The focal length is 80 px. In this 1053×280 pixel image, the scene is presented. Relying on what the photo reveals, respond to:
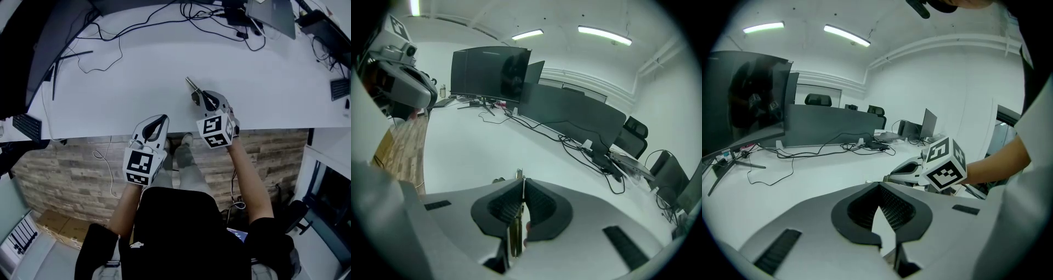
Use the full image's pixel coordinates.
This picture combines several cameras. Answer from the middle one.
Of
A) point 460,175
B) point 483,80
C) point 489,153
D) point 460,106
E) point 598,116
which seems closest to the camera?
point 460,175

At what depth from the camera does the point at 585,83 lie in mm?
2253

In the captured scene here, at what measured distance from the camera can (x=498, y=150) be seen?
27.0 cm

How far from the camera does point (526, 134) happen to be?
1.324ft

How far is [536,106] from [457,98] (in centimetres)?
105.1

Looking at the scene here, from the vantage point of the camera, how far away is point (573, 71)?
205.0cm

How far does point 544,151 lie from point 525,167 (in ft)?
0.39

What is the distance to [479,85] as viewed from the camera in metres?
0.48

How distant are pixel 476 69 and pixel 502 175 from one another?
2.224ft

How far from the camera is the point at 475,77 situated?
444mm

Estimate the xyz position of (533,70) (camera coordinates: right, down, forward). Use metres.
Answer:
(0.052, -0.532, 0.539)

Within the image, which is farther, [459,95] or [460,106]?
[460,106]

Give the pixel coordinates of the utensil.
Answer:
(514, 232)

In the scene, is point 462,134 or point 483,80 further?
point 483,80

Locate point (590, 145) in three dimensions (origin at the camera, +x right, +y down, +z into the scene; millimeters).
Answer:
(333, 35, 374)

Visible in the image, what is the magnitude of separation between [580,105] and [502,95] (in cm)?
48.1

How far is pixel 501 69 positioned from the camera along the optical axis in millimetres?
420

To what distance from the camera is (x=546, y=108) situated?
486 mm
